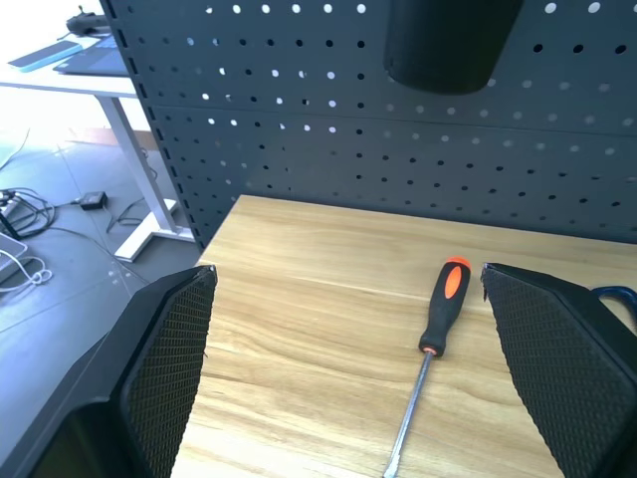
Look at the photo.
Camera distance of the screwdriver located at [438, 339]? Round it.
Answer:
Around 11 in.
How far is it from the surface at [559, 296] over to the screwdriver located at [438, 339]? Round it.
Answer:
Around 9 in.
So how far is the surface at [301, 67] from the surface at [337, 399]? Round it.
Answer:
roughly 10 in
For this image, determine the depth of the surface at [79, 18]. Round it.
Answer:
Roughly 42 in from the viewpoint.
What's the depth of the surface at [267, 34] in this frame? Round it.
Answer:
I'd say 12 in.
